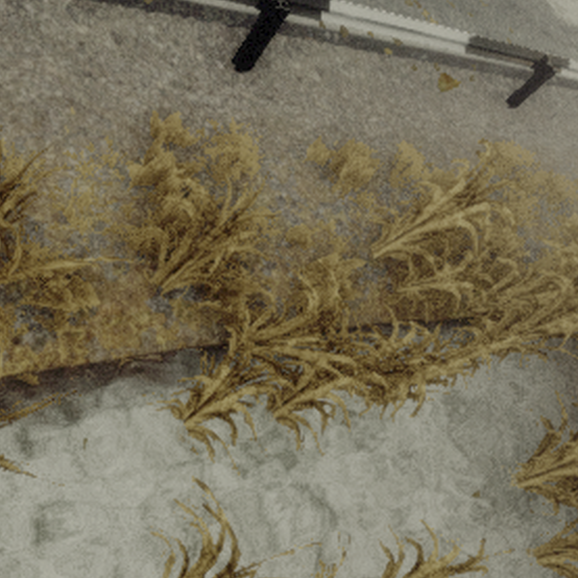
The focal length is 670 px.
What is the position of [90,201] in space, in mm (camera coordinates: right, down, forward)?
(-1554, -714, 5330)

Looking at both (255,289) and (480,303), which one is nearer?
(255,289)

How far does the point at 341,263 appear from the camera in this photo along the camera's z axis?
6071 millimetres

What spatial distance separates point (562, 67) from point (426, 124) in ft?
10.7

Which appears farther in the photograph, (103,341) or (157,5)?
(157,5)

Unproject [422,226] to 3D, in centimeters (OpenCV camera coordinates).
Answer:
(129, -62, 631)

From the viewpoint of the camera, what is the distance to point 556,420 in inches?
296

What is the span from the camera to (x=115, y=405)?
5125 millimetres

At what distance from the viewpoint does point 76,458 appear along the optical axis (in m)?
4.90

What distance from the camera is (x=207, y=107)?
6.64m

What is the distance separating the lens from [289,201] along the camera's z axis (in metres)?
6.61

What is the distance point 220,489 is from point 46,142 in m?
3.10

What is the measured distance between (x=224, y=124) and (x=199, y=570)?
4.24 m

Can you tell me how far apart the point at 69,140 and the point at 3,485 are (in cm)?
272

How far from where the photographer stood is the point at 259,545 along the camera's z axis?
5249 mm

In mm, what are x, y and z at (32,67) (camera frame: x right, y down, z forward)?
(-2203, -1931, 5765)

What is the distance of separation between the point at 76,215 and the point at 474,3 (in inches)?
331

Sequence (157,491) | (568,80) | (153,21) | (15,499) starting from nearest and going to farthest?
(15,499) < (157,491) < (153,21) < (568,80)

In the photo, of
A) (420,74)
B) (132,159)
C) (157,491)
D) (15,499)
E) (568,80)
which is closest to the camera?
(15,499)

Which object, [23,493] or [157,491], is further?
[157,491]

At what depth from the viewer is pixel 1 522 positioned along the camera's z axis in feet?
14.8

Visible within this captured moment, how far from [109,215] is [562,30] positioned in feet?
34.8

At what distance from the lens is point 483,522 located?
20.8ft
